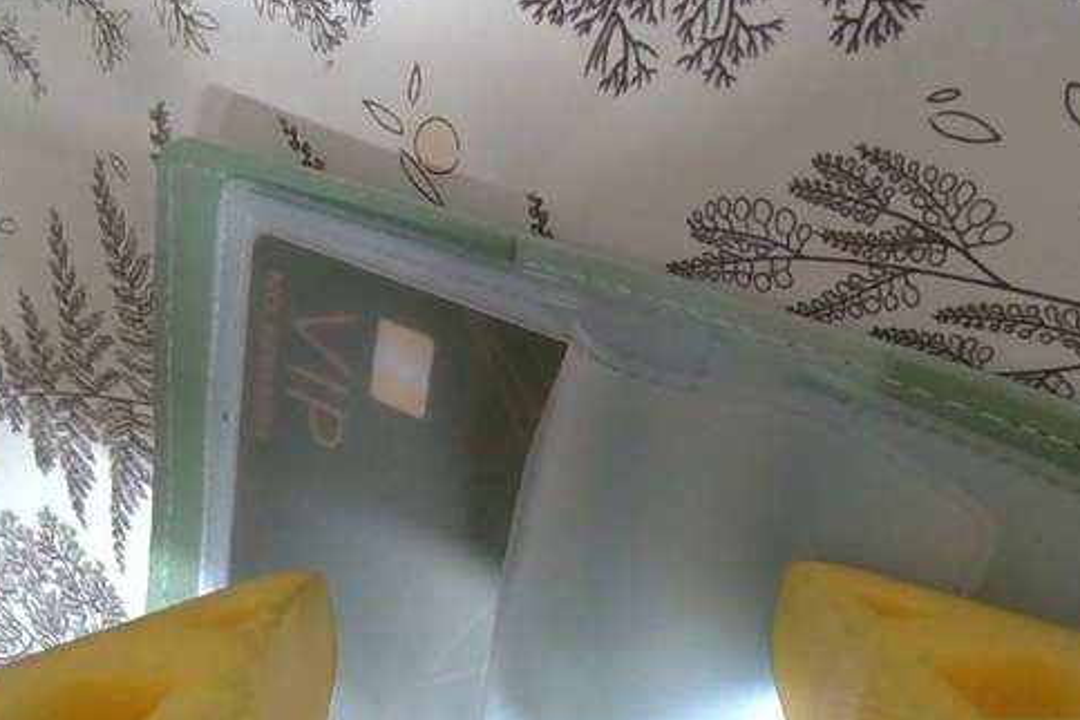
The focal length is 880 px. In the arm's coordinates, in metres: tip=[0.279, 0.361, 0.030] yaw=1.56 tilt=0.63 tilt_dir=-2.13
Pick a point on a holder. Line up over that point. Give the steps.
Holder: pixel (184, 410)
Where the gripper would land: (580, 589)
Gap right in the picture ~ -0.070 m
Gap up in the picture ~ 0.011 m
Picture right, in the arm's axes = (cos(yaw), sin(yaw)) = (cos(1.56), sin(1.56)) = (0.011, 1.000)
Picture up, in the arm's axes = (-sin(yaw), cos(yaw)) = (-1.000, 0.011)
Move = gap right * picture right + gap up * picture up = -0.070 * (0.011, 1.000) + 0.011 * (-1.000, 0.011) = (-0.012, -0.070) m
Goal = tip + move = (0.279, 0.361) + (-0.012, -0.070) = (0.267, 0.291) m
Distance to move = sqrt((-0.012)**2 + (-0.070)**2) = 0.071 m
Lined up before the move (within 0.02 m)? 0.071 >= 0.02, so no
